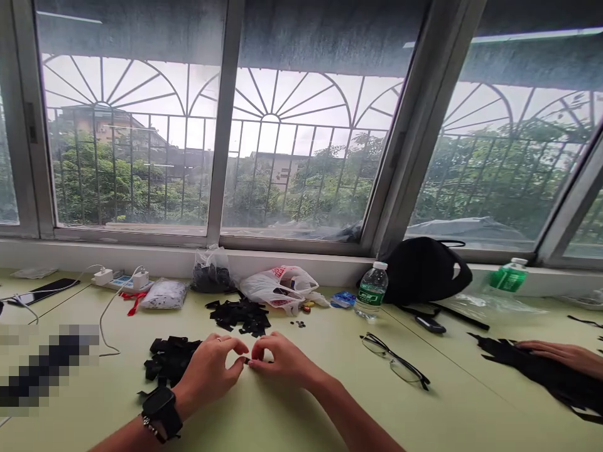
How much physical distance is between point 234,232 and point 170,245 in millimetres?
445

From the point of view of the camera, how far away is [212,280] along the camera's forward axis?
0.59 metres

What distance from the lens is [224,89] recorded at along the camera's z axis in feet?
1.91

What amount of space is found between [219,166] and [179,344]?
0.70 m

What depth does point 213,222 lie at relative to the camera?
0.72 m

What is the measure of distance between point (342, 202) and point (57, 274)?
2.11 m

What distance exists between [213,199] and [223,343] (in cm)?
57.7

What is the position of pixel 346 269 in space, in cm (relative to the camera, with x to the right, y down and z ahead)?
(16.7, 23.3, 93.3)

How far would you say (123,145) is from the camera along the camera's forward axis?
4475 mm

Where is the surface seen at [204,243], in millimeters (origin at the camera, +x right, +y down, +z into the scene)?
(-387, 96, 729)

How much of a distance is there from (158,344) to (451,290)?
3.167 ft

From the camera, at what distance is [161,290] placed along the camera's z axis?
1.675ft

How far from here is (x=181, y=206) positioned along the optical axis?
5671 mm

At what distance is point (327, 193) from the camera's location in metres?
2.33

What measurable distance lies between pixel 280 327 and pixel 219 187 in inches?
24.38

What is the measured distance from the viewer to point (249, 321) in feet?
1.75

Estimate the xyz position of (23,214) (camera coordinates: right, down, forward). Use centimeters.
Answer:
(-108.3, -6.0, 46.2)

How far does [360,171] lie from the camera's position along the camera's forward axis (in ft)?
8.54
